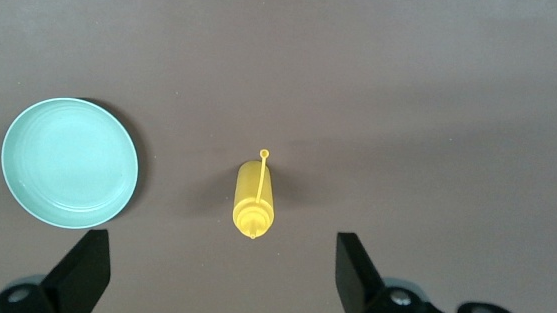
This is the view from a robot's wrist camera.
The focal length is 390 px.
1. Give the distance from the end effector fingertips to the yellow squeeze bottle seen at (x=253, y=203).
Estimated at 0.289m.
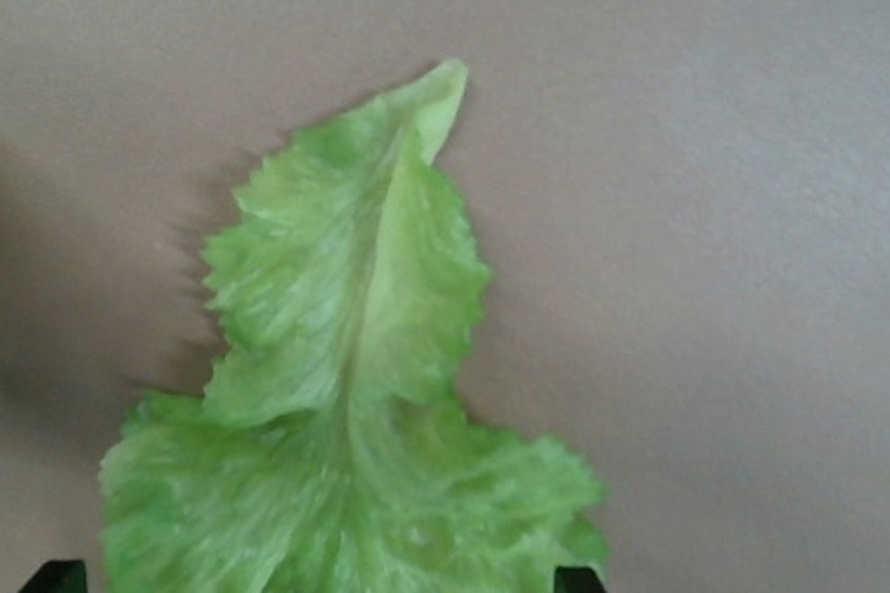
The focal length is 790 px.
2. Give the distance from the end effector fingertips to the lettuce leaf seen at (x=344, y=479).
Estimated at 0.025m.
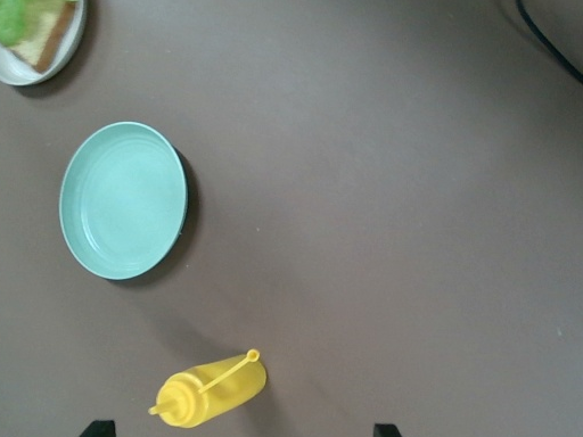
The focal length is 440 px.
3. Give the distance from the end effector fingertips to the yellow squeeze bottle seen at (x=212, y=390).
Estimated at 0.219m.
